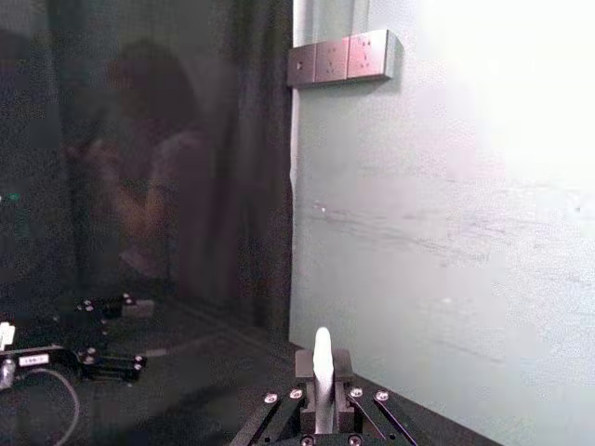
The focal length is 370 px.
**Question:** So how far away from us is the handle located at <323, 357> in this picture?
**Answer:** roughly 14.7 cm

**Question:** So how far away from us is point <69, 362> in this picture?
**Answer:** roughly 34.6 cm

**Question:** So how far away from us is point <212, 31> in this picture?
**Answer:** roughly 79.9 cm

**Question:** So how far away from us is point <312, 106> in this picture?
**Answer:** roughly 88.9 cm

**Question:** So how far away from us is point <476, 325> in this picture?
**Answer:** roughly 69.2 cm

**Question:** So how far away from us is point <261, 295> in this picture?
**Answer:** roughly 95.3 cm

